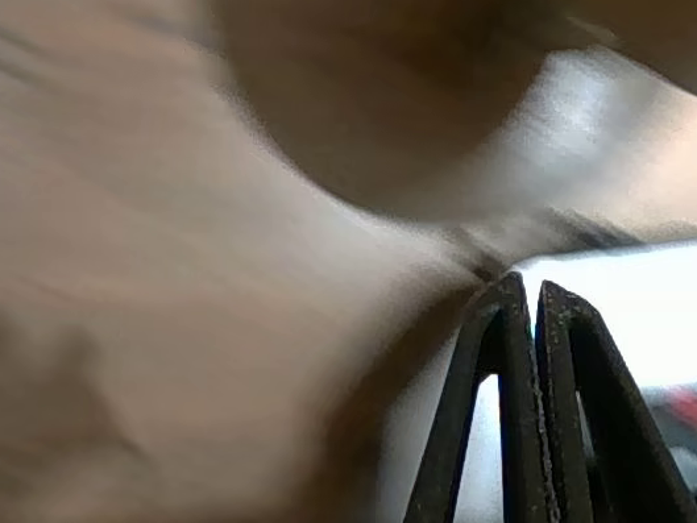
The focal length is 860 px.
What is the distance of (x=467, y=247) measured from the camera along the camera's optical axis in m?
0.88

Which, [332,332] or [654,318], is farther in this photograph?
[332,332]

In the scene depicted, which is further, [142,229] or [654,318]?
[142,229]

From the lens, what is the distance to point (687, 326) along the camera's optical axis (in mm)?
626

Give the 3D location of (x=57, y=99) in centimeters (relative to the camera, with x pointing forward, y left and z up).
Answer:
(77.8, 24.4, 13.6)

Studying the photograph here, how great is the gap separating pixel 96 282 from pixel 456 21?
1.396 feet

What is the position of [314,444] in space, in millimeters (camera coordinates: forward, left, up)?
(877, 34, -188)

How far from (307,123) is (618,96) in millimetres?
309

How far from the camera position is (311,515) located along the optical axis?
0.88 m

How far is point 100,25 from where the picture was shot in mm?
780

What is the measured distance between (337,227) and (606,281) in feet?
1.04

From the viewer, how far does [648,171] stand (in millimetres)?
848

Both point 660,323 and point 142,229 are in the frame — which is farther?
point 142,229

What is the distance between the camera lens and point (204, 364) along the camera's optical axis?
86.4cm

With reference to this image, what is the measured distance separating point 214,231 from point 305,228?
87mm

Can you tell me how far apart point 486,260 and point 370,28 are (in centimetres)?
25.3

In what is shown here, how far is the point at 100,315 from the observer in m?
0.86

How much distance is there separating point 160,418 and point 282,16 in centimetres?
40.3

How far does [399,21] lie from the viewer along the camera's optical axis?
2.729 ft

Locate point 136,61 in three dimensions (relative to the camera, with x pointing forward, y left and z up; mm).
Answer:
(784, 180, 172)

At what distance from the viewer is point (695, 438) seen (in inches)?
24.88
